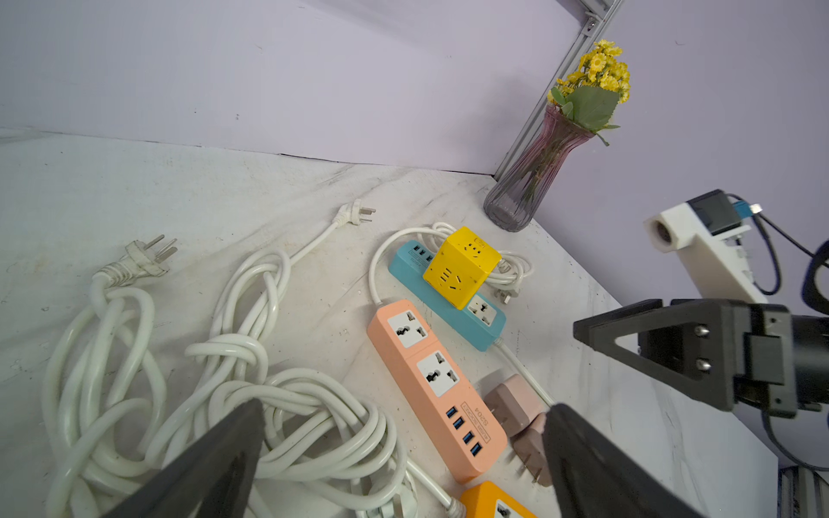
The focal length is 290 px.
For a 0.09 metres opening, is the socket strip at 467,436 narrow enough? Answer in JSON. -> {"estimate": true}
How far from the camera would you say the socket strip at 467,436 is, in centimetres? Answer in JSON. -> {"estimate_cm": 24.8}
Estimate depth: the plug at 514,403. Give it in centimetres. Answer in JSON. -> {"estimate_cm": 29.0}
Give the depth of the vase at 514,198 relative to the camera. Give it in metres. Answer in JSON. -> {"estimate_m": 0.589}
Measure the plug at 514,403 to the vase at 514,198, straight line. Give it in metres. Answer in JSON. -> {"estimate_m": 0.402}
